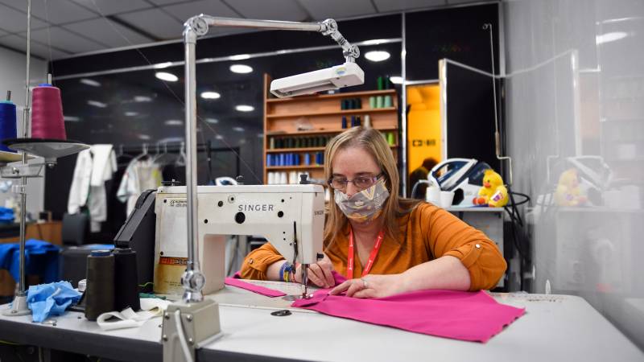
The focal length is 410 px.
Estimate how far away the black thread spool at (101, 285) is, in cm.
94.2
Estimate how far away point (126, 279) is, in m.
0.970
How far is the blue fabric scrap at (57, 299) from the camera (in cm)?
102.2
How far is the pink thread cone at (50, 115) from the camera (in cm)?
112.5
